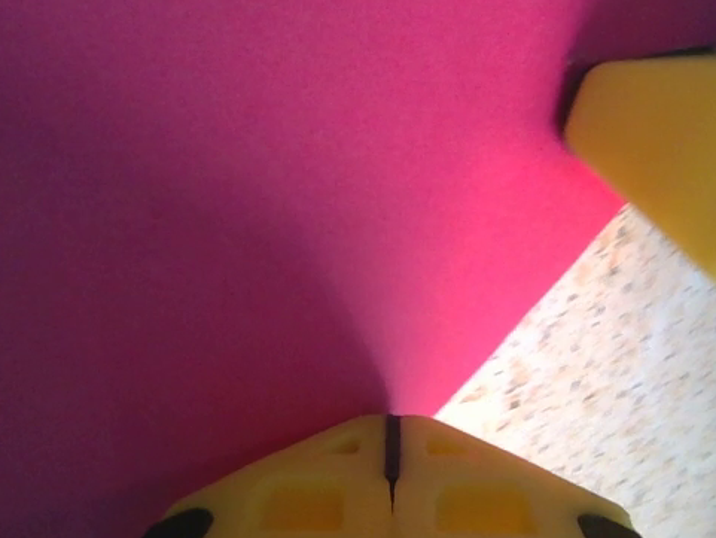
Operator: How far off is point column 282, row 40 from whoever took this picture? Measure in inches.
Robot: 2.6
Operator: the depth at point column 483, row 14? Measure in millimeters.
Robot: 82
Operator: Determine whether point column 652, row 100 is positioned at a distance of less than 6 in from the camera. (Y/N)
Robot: Y
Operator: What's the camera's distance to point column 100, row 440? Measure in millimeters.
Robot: 74
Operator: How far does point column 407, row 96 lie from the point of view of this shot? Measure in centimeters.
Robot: 7.9
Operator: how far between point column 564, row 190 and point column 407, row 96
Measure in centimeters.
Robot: 4.4
